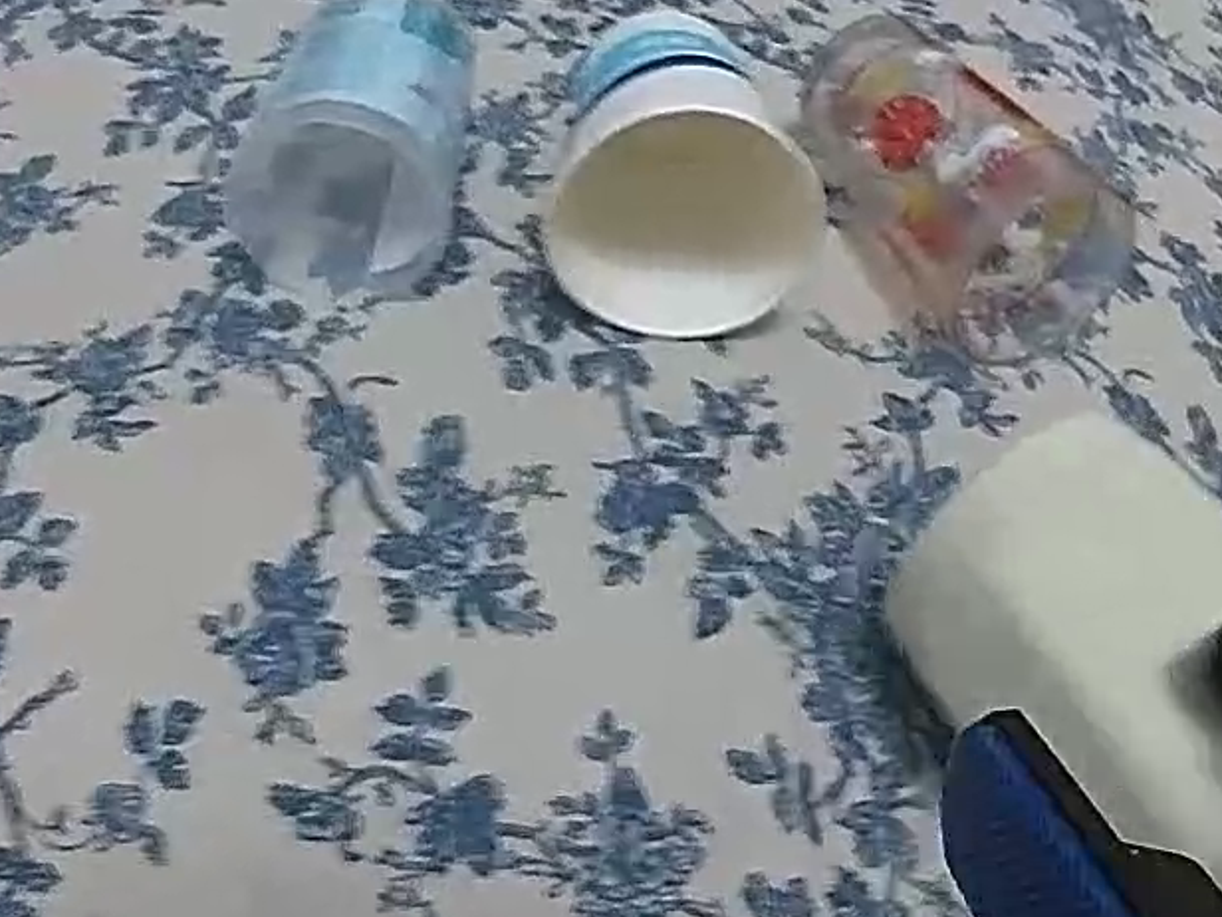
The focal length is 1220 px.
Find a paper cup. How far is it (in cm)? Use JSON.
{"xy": [683, 209], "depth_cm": 30.9}
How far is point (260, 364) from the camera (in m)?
0.311
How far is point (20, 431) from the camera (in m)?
0.288
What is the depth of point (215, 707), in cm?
24.4
